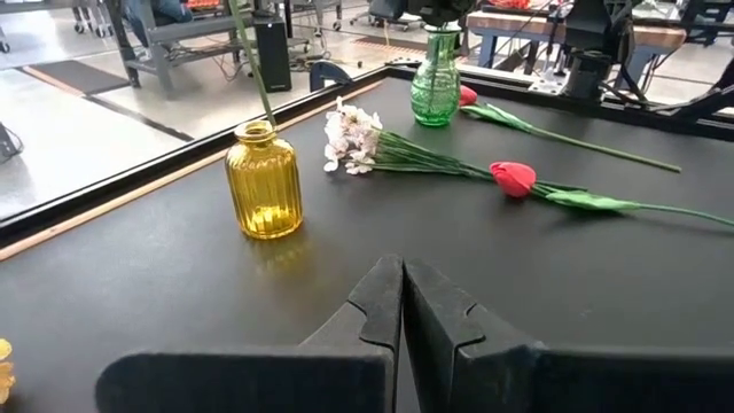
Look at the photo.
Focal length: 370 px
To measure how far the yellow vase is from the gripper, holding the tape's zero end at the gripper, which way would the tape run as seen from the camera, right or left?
left
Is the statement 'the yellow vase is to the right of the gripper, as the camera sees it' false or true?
false
